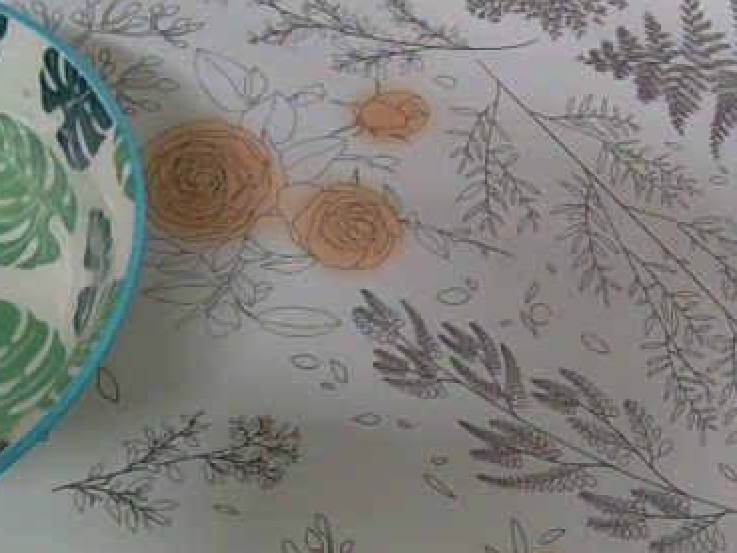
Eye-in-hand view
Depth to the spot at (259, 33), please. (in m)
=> 0.246 metres
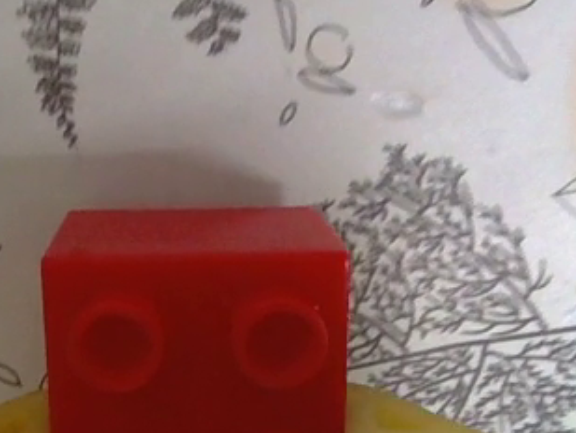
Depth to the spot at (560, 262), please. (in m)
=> 0.106 metres
